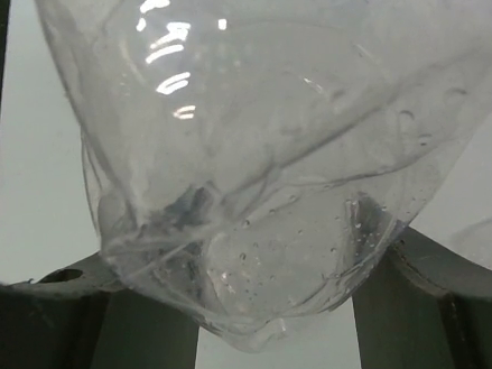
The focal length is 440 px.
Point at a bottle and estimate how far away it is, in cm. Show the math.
Position in the image: (197, 51)
Opposite edges: (75, 112), (486, 112)
Span in pixels = 486 - 75 = 411 px
True span ≈ 38.1 cm
Depth = focal length × true span / span in pixels = 440 × 38.1 / 411 = 40.8 cm
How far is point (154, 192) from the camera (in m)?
0.33
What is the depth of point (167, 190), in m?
0.33
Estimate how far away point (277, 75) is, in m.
0.39
